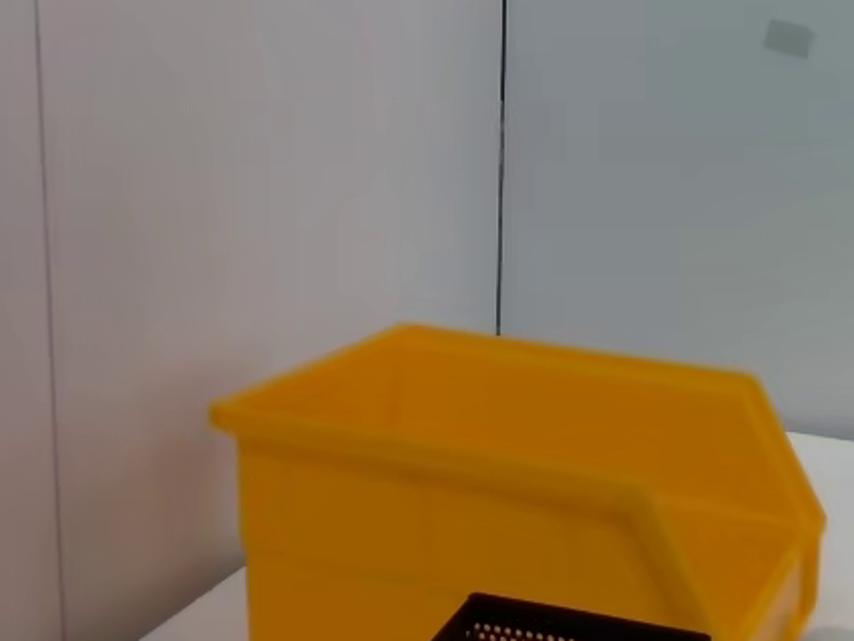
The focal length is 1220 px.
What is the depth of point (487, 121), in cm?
84.3
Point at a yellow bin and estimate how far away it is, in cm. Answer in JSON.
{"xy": [429, 467], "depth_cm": 44.5}
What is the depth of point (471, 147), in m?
0.824
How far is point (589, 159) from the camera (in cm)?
84.7
